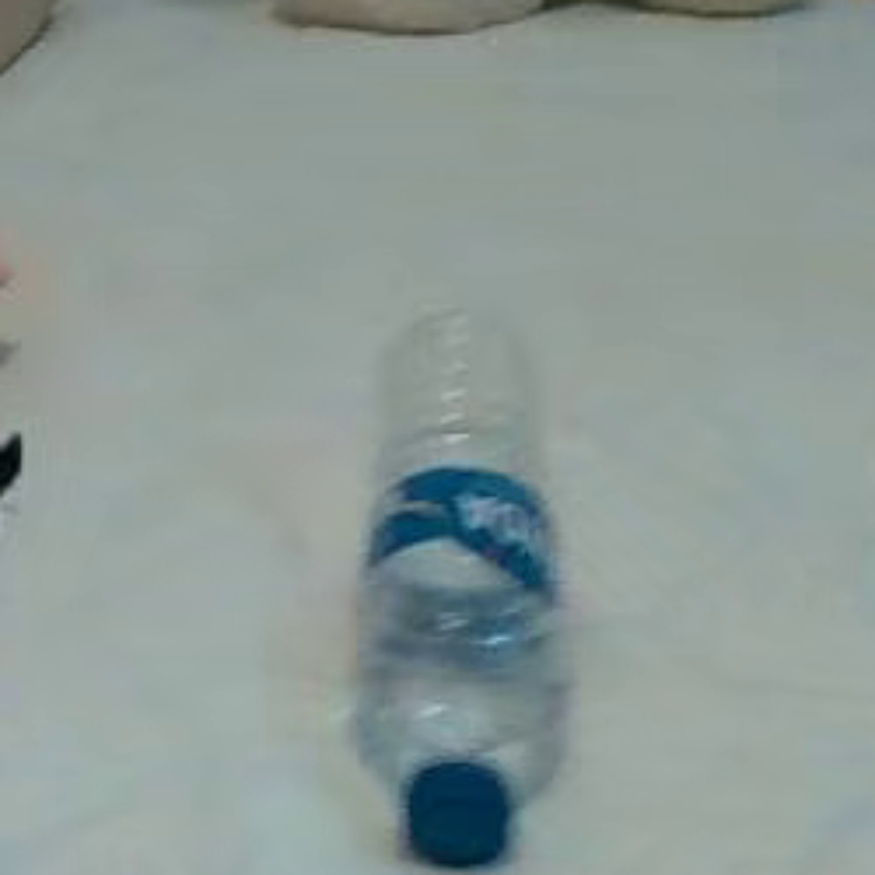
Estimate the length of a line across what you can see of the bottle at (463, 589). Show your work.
Real size ≈ 5.7 cm
Endpoints: (365, 589), (554, 589)
Size in pixels = 554 − 365 = 189 px
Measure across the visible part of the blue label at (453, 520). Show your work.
Real size ≈ 5.2 cm
Endpoints: (382, 507), (551, 539)
Size in pixels = √((551 − 382)² + (539 − 507)²) = 172 px
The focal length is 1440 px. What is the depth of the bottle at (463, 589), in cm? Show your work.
Distance from the camera = focal length × real size / size in pixels = 1440 × 5.7 / 189 = 43.4 cm
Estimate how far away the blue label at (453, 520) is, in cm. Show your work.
Distance from the camera = focal length × real size / size in pixels = 1440 × 5.2 / 172 = 43.5 cm
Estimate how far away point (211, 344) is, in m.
0.656
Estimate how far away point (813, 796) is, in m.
0.384
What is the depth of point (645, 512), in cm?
51.5
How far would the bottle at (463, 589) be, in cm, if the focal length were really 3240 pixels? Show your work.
Distance from the camera = focal length × real size / size in pixels = 3240 × 5.7 / 189 = 97.7 cm
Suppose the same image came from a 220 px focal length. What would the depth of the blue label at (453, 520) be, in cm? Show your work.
Distance from the camera = focal length × real size / size in pixels = 220 × 5.2 / 172 = 6.7 cm
